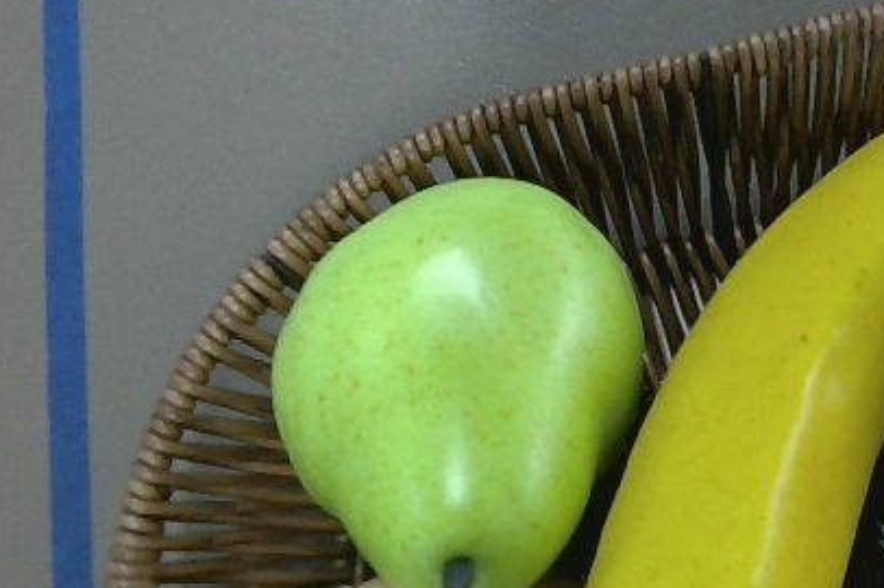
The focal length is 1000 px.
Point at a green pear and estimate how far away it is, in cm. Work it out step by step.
Position in the image: (458, 360)
Edge pixels: (382, 215), (557, 558)
Span in pixels = √((557 - 382)² + (558 - 215)²) = 385 px
Physical span ≈ 7.0 cm
Distance = focal length · physical span / span in pixels = 1000 · 7.0 / 385 = 18.2 cm
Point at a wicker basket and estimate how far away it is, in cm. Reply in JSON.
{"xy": [680, 153], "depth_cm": 23.0}
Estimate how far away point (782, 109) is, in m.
0.227
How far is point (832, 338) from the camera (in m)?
0.161
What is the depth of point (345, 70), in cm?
26.4
